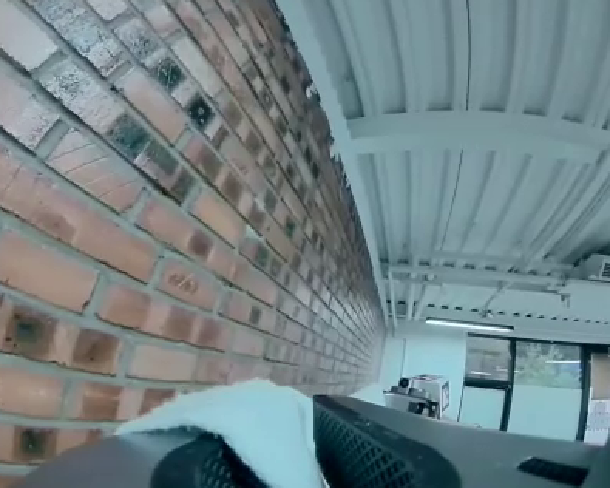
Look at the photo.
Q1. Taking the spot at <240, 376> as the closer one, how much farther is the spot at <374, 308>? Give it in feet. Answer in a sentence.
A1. The difference in camera distance, the spot at <374, 308> minus the spot at <240, 376>, is 5.6 ft.

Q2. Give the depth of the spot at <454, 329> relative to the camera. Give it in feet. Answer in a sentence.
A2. The distance from the camera to the spot at <454, 329> is 10.8 ft.

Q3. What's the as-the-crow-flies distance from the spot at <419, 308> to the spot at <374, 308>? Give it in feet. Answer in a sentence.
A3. The distance from the spot at <419, 308> to the spot at <374, 308> is 4.6 ft.

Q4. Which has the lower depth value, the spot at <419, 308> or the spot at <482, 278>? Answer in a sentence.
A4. Looking at the spot at <419, 308> and the spot at <482, 278>, the camera sits closer to the spot at <482, 278>.

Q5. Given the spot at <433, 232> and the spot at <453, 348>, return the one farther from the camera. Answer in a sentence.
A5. As for the spot at <433, 232> and the spot at <453, 348>, the farther away is the spot at <453, 348>.

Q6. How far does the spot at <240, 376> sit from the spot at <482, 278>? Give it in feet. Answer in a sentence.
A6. As the crow flies, the spot at <482, 278> to the spot at <240, 376> is 8.1 ft.

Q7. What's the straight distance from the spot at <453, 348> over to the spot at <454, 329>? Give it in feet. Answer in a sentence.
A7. The direct distance between the spot at <453, 348> and the spot at <454, 329> works out to 1.0 ft.

